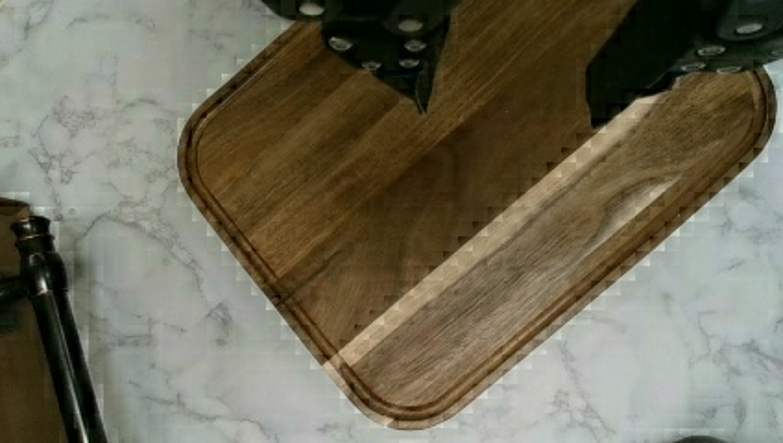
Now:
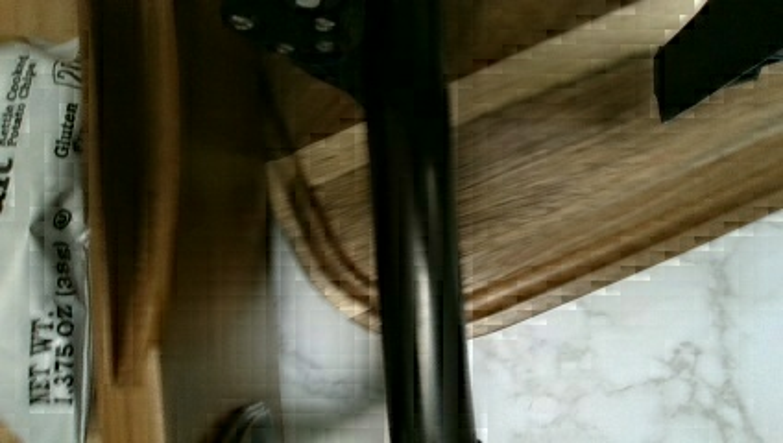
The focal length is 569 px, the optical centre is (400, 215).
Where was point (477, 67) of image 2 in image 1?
[412, 288]
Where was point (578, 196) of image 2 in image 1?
[477, 335]
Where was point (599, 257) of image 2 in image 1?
[495, 362]
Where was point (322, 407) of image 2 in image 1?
out of view
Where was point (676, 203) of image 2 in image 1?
[524, 326]
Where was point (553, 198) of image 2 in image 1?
[465, 340]
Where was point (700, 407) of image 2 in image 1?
[575, 421]
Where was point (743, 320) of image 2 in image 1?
[582, 371]
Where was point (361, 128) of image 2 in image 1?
[367, 331]
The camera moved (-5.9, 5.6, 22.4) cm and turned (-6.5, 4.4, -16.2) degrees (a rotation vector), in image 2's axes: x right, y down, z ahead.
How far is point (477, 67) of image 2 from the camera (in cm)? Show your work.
Same point in image 1: (412, 288)
Lens distortion: small
Corrected for the turn = (412, 288) rotated by (6.5, -4.4, 16.2) degrees = (357, 218)
Parallax in y = 218 − 67 = 151 px
Pixels from centre = 218 − 215 = 3 px
Depth = (focal length × move down − pixels from centre × move ahead) / parallax = (569 × 5.6 − 3 × 22.4) / 151 = (3186.4 − 67.2) / 151 = 3119.2 / 151 = 20.7 cm
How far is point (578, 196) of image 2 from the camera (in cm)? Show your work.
Same point in image 1: (477, 335)
Lens distortion: small
Corrected for the turn = (477, 335) rotated by (6.5, -4.4, 16.2) degrees = (406, 279)
Parallax in x = 406 − 578 = -172 px
Pixels from centre = 406 − 400 = 6 px
Depth = (focal length × move right − pixels from centre × move ahead) / parallax = (569 × (-5.9) − 6 × 22.4) / (-172) = (-3357.1 − 134.4) / (-172) = -3491.5 / (-172) = 20.3 cm
